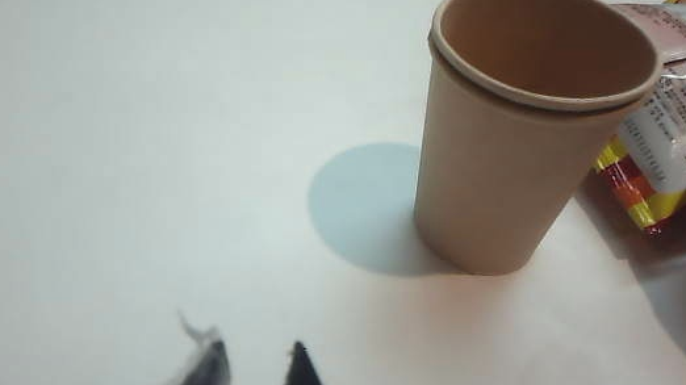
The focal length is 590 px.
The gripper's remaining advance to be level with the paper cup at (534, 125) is 3.7 in.
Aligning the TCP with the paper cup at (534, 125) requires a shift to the right.
